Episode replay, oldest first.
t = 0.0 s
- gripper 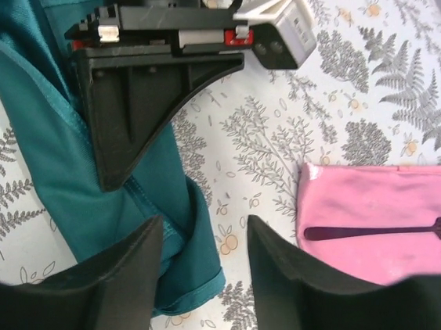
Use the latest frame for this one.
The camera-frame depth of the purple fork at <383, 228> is 0.281 m.
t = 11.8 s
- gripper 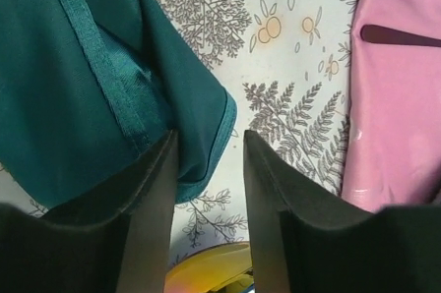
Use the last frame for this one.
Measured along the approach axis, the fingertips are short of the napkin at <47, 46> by 0.015 m.
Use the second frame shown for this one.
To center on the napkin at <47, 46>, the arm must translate left.
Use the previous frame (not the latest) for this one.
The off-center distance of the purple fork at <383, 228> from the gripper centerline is 0.163 m to the right.
